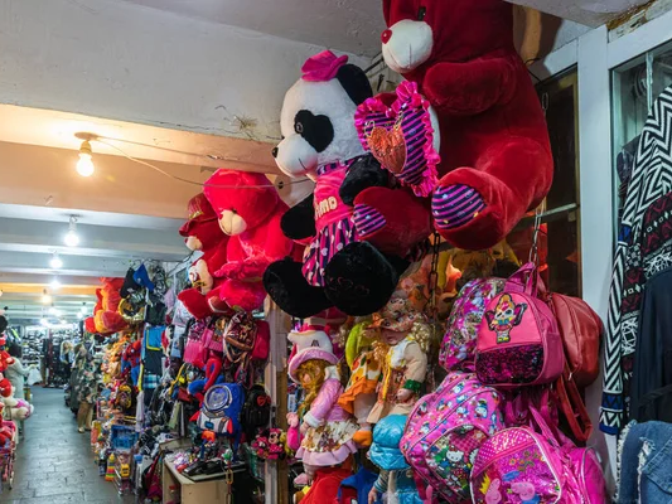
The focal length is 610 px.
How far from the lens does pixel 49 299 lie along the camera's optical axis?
11.9m

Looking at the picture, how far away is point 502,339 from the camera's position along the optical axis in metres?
1.29

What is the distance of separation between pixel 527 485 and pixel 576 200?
0.74 meters

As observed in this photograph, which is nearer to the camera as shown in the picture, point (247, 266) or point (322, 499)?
point (322, 499)

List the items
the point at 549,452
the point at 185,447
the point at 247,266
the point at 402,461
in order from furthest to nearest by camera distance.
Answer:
1. the point at 185,447
2. the point at 247,266
3. the point at 402,461
4. the point at 549,452

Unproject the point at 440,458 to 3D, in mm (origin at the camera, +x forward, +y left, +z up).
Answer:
(1342, -229, -451)

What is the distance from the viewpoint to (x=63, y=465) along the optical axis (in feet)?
24.8

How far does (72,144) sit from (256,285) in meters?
1.12

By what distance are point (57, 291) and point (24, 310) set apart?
8.30 metres

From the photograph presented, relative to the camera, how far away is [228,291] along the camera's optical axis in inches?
122

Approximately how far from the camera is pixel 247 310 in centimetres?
316

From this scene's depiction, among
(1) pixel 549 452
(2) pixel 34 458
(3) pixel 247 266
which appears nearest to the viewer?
(1) pixel 549 452

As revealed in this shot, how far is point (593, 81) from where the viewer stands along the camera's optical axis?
4.95 ft

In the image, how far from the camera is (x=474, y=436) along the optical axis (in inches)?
52.3

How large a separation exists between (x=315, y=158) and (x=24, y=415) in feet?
17.0

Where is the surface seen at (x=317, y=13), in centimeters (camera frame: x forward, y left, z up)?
(220, 7, 86)

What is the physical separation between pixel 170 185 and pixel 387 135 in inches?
108

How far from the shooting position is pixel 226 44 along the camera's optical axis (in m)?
2.34

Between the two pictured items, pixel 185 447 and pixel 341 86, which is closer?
pixel 341 86

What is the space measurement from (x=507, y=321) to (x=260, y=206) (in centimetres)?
181

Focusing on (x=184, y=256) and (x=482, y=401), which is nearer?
(x=482, y=401)

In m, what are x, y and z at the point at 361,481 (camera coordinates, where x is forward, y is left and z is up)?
(2.08, -0.09, -0.78)

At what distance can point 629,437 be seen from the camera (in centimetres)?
108
